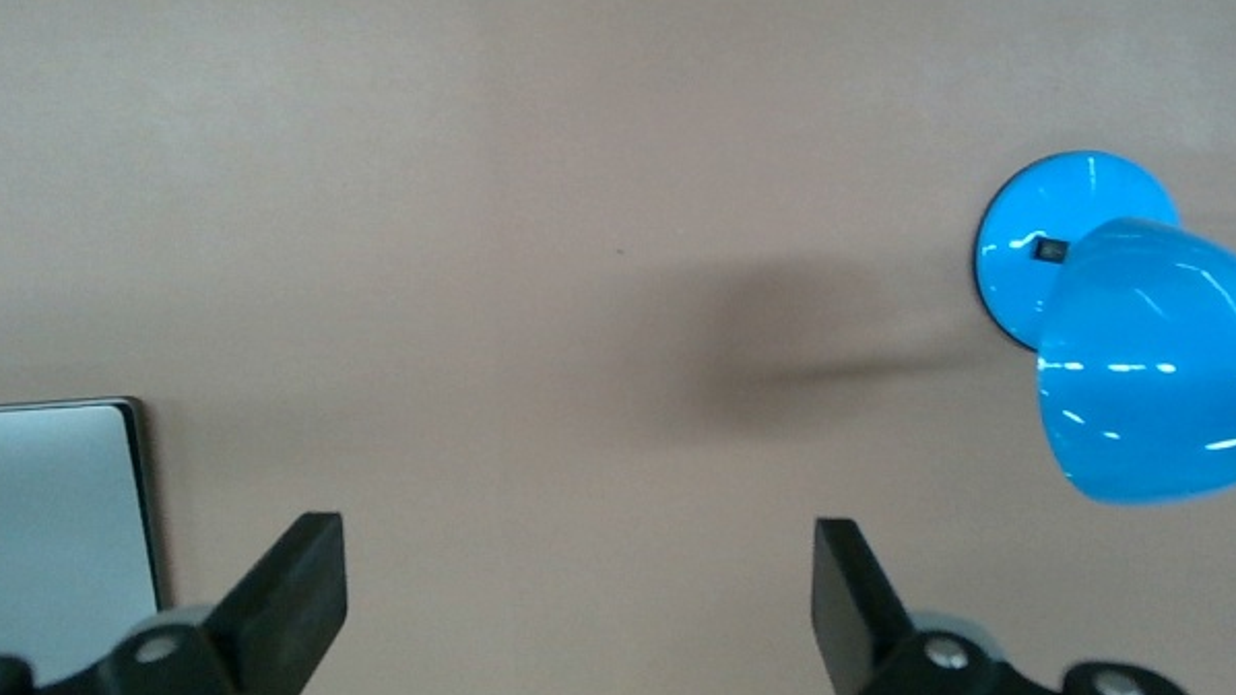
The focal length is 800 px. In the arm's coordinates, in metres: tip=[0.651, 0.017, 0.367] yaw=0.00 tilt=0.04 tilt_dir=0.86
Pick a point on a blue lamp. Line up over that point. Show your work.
Blue lamp: at (1162, 339)
Spot straight below the gripper: (604, 284)
Error right in the image ≈ 0.212 m
Error up in the image ≈ 0.010 m, ignoring height (the point only appears below the landing spot because of the viewpoint)
Image right, in the arm's axes = (cos(yaw), sin(yaw)) = (cos(0.00), sin(0.00)) = (1.000, 0.000)
Image up, in the arm's axes = (-sin(yaw), cos(yaw)) = (0.000, 1.000)
Move = error right × image right + error up × image up = 0.212 × (1.000, 0.000) + 0.010 × (0.000, 1.000) = (0.212, 0.010) m
Target = tip + move = (0.651, 0.017) + (0.212, 0.010) = (0.863, 0.027) m
Length of the move = √(0.212² + 0.010²) = 0.212 m
Lined up before moving (within 0.02 m)? 0.212 ≥ 0.02, so no
